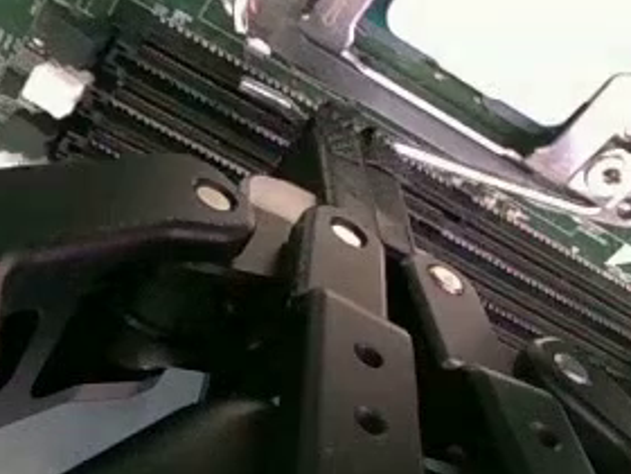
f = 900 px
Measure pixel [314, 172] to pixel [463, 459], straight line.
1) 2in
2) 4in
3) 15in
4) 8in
1
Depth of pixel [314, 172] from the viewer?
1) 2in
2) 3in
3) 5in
3
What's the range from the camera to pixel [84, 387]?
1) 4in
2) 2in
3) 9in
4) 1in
1
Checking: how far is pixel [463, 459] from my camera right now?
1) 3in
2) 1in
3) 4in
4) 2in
3
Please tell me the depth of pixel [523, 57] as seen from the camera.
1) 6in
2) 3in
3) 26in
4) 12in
1
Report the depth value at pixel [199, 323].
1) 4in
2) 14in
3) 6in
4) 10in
1
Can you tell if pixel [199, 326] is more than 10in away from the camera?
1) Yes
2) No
2
